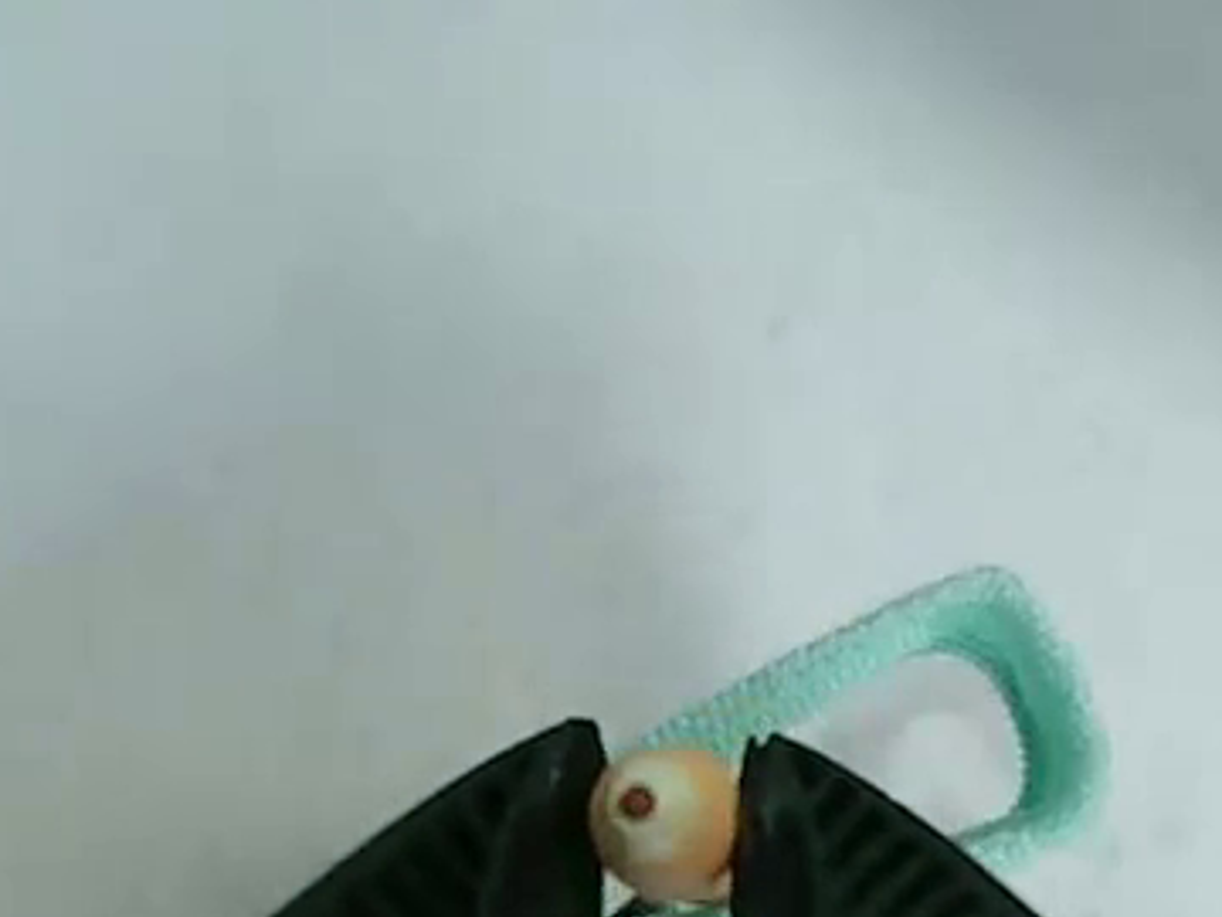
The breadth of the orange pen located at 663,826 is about 0.5 inches.
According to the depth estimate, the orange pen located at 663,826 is 5.1 inches from the camera.
